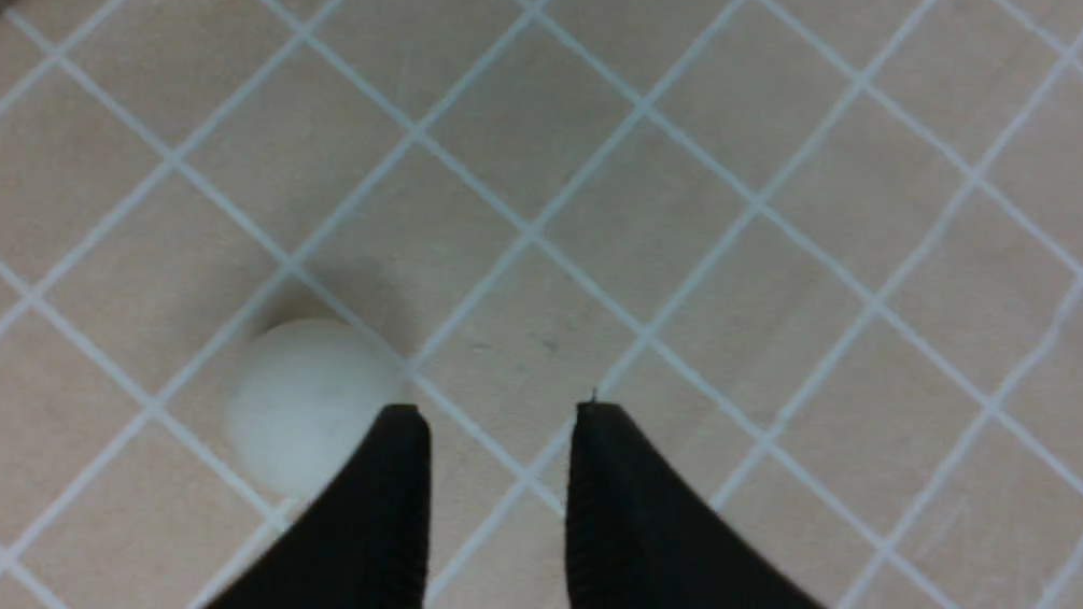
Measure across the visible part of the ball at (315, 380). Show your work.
Physical size ≈ 3.9 cm
Edges: (237, 466), (361, 331)
Size in the image = √((361 - 237)² + (466 - 331)²) = 183 px
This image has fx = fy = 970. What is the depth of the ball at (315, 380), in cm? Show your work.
Depth = focal length × physical size / size in the image = 970 × 3.9 / 183 = 20.7 cm
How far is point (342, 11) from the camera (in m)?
0.258
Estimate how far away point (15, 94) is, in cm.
24.6
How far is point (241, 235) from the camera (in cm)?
24.4
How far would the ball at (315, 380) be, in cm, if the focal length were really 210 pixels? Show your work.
Depth = focal length × physical size / size in the image = 210 × 3.9 / 183 = 4.5 cm
